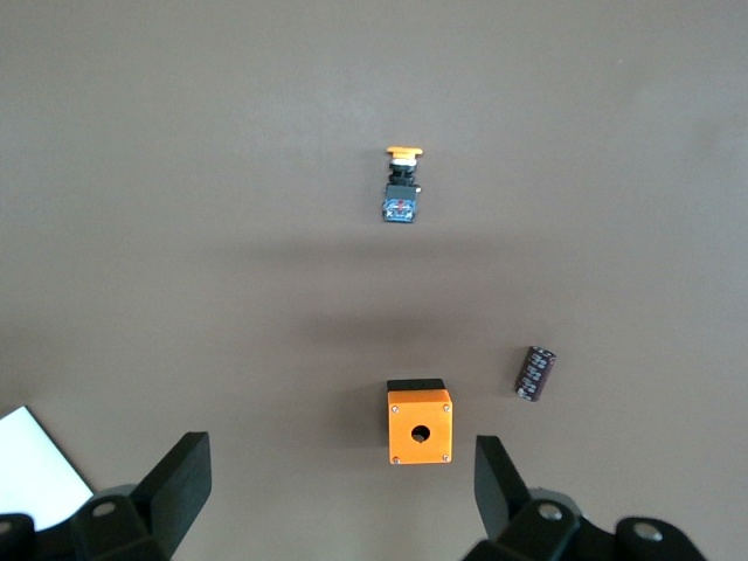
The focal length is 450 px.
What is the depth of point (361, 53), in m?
0.483
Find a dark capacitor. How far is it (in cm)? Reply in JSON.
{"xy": [534, 375], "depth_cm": 54.8}
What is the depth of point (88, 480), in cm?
59.2
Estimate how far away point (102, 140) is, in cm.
49.6
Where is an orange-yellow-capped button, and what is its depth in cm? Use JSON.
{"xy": [400, 193], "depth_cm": 48.9}
